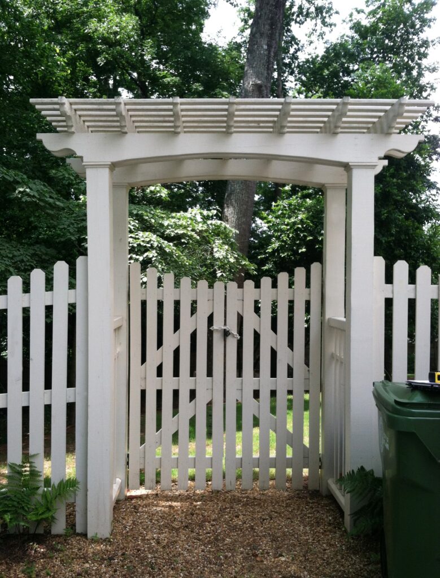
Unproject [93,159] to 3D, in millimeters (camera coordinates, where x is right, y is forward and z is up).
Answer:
(-782, 3061, 802)

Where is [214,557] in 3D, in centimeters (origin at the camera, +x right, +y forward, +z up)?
(-3, 286, -156)

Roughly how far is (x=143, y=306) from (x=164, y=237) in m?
1.52

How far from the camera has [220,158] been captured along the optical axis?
3832 millimetres

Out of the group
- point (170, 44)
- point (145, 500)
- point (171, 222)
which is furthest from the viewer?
point (170, 44)

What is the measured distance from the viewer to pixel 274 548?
2.96m

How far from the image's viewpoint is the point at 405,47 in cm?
1245

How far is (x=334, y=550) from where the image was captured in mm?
2918

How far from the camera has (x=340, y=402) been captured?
11.6 ft

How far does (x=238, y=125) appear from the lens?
305cm

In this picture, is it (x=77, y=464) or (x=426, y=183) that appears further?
(x=426, y=183)

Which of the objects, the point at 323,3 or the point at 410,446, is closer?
the point at 410,446

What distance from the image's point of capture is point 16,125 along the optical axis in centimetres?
832

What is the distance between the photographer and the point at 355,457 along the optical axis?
3.06 metres

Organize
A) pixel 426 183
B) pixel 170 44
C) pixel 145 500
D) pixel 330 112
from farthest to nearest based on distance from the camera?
pixel 170 44 → pixel 426 183 → pixel 145 500 → pixel 330 112

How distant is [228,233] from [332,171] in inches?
116

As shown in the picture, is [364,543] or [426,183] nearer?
[364,543]

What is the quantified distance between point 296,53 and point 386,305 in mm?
8768

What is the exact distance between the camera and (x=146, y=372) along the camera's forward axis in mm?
3824

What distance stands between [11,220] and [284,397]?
5.43 m

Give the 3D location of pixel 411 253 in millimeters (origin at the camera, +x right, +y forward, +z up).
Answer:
(3361, 8688, 630)

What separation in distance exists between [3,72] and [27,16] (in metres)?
2.02

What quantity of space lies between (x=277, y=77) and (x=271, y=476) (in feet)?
37.7
